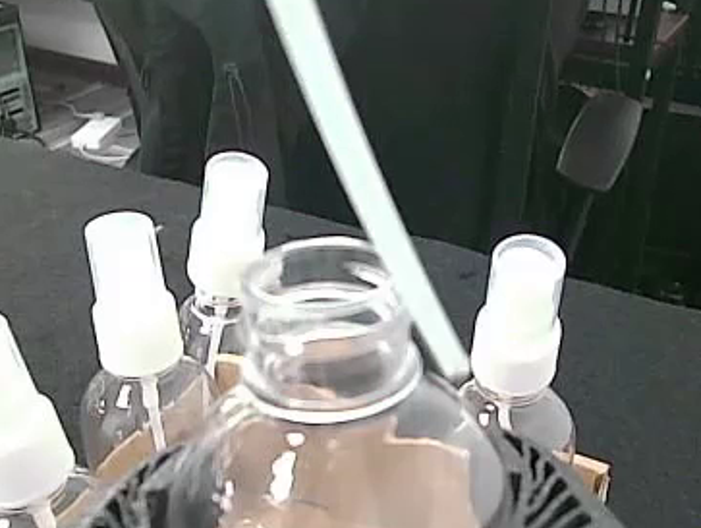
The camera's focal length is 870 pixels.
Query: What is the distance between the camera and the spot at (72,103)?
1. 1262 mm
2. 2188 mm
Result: 2.
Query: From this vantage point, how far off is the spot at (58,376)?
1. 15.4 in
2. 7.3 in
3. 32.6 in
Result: 1.
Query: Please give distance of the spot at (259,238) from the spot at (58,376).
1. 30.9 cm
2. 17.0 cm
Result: 2.
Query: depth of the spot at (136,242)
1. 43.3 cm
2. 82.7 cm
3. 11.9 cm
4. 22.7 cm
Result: 4.
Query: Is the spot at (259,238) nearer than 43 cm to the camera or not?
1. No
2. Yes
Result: 2.
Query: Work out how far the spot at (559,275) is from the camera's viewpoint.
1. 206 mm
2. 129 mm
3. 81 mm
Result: 1.
